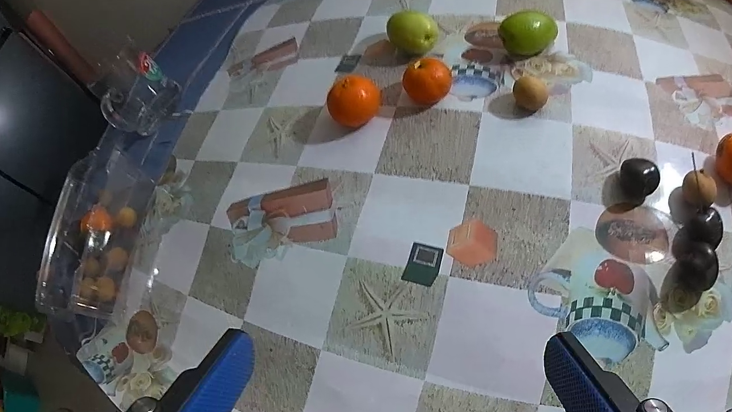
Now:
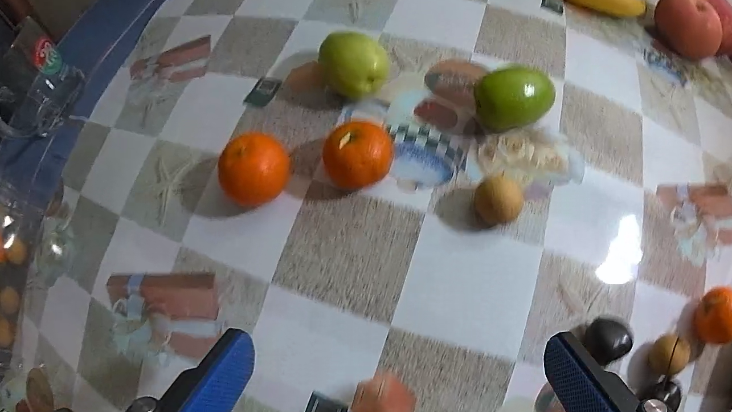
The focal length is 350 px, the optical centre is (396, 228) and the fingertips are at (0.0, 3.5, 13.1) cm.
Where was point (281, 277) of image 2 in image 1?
[382, 168]
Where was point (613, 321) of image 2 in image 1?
[640, 159]
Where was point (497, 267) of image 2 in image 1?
[541, 138]
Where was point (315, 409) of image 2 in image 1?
[416, 256]
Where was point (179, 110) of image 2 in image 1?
[281, 86]
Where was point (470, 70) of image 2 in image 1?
[495, 26]
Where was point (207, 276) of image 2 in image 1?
[321, 181]
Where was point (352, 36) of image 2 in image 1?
[408, 12]
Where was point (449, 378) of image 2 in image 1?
[521, 217]
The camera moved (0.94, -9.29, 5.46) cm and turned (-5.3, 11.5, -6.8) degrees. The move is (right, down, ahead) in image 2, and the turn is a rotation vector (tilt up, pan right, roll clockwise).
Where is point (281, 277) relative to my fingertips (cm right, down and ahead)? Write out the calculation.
In image 1: (382, 168)
Lens distortion: small
With the camera's turn undone = (382, 168) rotated by (5.3, -11.5, 6.8) degrees = (319, 126)
Shift in y = 126 - 277 = -151 px
Pixels from centre = 126 - 228 = -102 px
Depth = (focal length · move down - pixels from centre · move ahead) / shift = (350 · (-9.29) - (-102) · 5.46) / (-151) = (-3251.5 - (-556.92)) / (-151) = -2694.58 / (-151) = 17.8 cm
Right of the camera ≈ -6.1 cm
Down from the camera ≈ 2.6 cm
Offset = (right, down, depth) - fingertips = (-6.1, 2.6, 17.8) - (0.0, 3.5, 13.1) = (-6.1, -0.9, 4.7) cm
Between the fingers? no
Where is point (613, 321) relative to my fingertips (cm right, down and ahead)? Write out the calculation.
In image 1: (640, 159)
Lens distortion: too large to triangulate
Depth by eye ≈ 14.8 cm
Right of the camera ≈ 11.0 cm
Down from the camera ≈ 4.7 cm
Offset = (right, down, depth) - fingertips = (11.0, 4.7, 14.8) - (0.0, 3.5, 13.1) = (11.0, 1.2, 1.7) cm
Between the fingers? no
